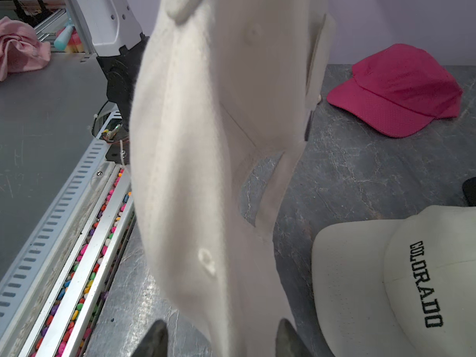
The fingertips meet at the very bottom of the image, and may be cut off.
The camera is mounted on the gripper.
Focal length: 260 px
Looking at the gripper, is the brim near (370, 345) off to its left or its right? right
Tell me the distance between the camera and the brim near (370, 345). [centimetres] 27.0
